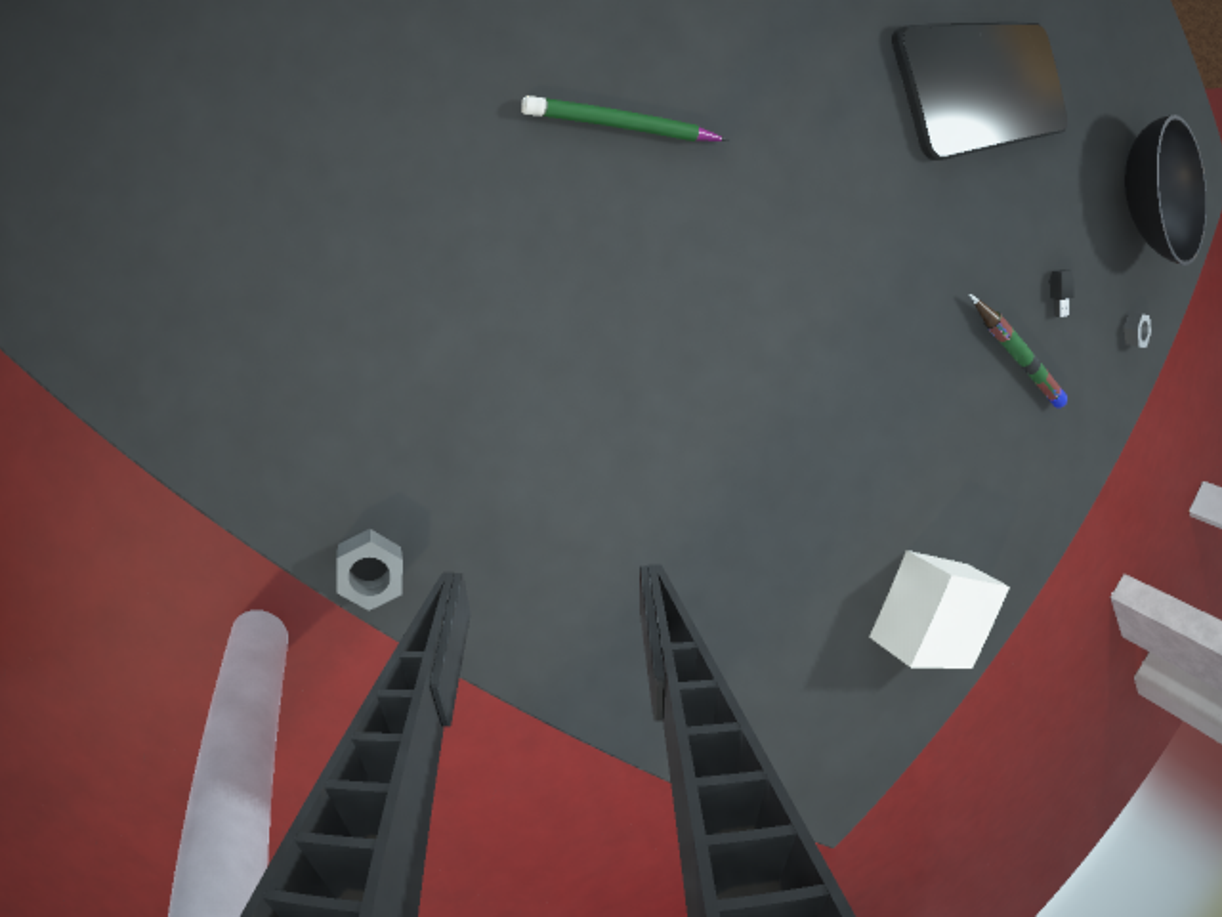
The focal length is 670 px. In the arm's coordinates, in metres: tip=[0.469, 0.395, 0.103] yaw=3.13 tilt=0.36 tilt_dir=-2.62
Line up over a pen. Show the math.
Pen: pixel (615, 119)
Spot straight below the gripper: (470, 455)
Gap right in the picture ≈ 0.064 m
Gap up in the picture ≈ 0.129 m
Picture right, in the arm's axes = (cos(yaw), sin(yaw)) = (cos(3.13), sin(3.13)) = (-1.000, 0.012)
Picture up, in the arm's axes = (-sin(yaw), cos(yaw)) = (-0.012, -1.000)
Move = gap right · picture right + gap up · picture up = 0.064 · (-1.000, 0.012) + 0.129 · (-0.012, -1.000) = (-0.066, -0.128) m
Target = tip + move = (0.469, 0.395) + (-0.066, -0.128) = (0.403, 0.267) m
Length of the move = √((-0.066)² + (-0.128)²) = 0.144 m
Lined up before the move (within 0.02 m)? 0.144 ≥ 0.02, so no
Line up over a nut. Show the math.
Nut: pixel (361, 587)
Spot straight below the gripper: (470, 455)
Gap right in the picture ≈ -0.051 m
Gap up in the picture ≈ -0.045 m
Picture right, in the arm's axes = (cos(yaw), sin(yaw)) = (cos(3.13), sin(3.13)) = (-1.000, 0.012)
Picture up, in the arm's axes = (-sin(yaw), cos(yaw)) = (-0.012, -1.000)
Move = gap right · picture right + gap up · picture up = -0.051 · (-1.000, 0.012) + (-0.045) · (-0.012, -1.000) = (0.052, 0.044) m
Target = tip + move = (0.469, 0.395) + (0.052, 0.044) = (0.521, 0.439) m
Length of the move = √(0.052² + 0.044²) = 0.068 m
Lined up before the move (within 0.02 m)? 0.068 ≥ 0.02, so no
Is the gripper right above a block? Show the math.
Block: pixel (938, 612)
Spot straight below the gripper: (470, 455)
Gap right in the picture ≈ 0.234 m
Gap up in the picture ≈ -0.113 m
Picture right, in the arm's axes = (cos(yaw), sin(yaw)) = (cos(3.13), sin(3.13)) = (-1.000, 0.012)
Picture up, in the arm's axes = (-sin(yaw), cos(yaw)) = (-0.012, -1.000)
Move = gap right · picture right + gap up · picture up = 0.234 · (-1.000, 0.012) + (-0.113) · (-0.012, -1.000) = (-0.233, 0.116) m
Target = tip + move = (0.469, 0.395) + (-0.233, 0.116) = (0.236, 0.511) m
Length of the move = √((-0.233)² + 0.116²) = 0.260 m
Lined up (within 0.02 m)? 0.260 ≥ 0.02, so no
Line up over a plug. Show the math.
Plug: pixel (1062, 291)
Spot straight below the gripper: (470, 455)
Gap right in the picture ≈ 0.365 m
Gap up in the picture ≈ 0.061 m
Picture right, in the arm's axes = (cos(yaw), sin(yaw)) = (cos(3.13), sin(3.13)) = (-1.000, 0.012)
Picture up, in the arm's axes = (-sin(yaw), cos(yaw)) = (-0.012, -1.000)
Move = gap right · picture right + gap up · picture up = 0.365 · (-1.000, 0.012) + 0.061 · (-0.012, -1.000) = (-0.366, -0.057) m
Target = tip + move = (0.469, 0.395) + (-0.366, -0.057) = (0.103, 0.338) m
Length of the move = √((-0.366)² + (-0.057)²) = 0.370 m
Lined up before the move (within 0.02 m)? 0.370 ≥ 0.02, so no
